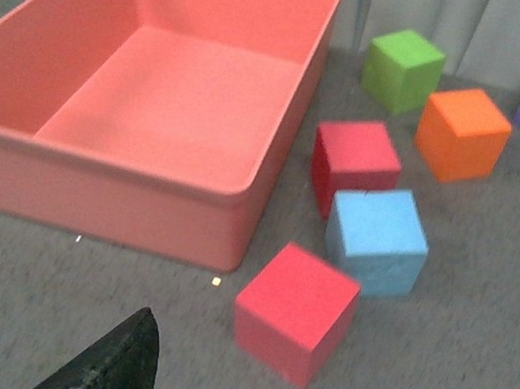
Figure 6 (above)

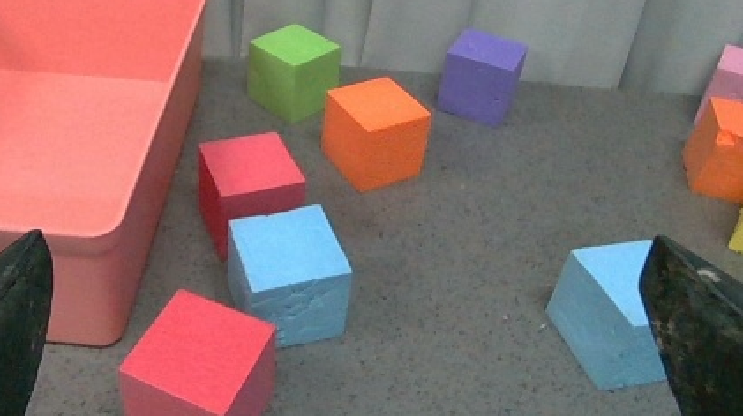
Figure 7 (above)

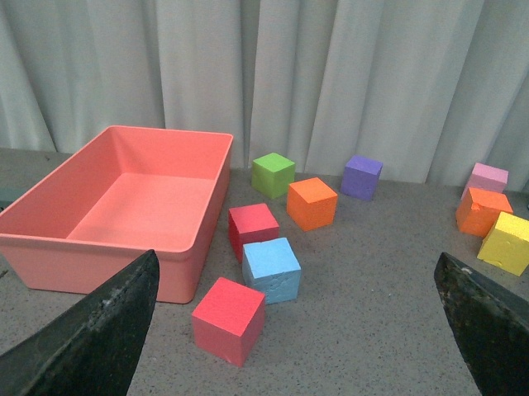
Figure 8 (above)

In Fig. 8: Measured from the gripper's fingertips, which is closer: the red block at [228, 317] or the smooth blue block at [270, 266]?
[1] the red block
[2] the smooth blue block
1
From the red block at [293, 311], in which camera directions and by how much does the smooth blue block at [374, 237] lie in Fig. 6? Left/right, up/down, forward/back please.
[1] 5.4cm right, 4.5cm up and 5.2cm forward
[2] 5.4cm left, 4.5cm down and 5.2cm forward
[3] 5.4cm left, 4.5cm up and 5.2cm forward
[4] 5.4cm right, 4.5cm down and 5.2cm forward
1
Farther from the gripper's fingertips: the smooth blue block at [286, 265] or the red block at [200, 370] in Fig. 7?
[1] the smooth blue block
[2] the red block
1
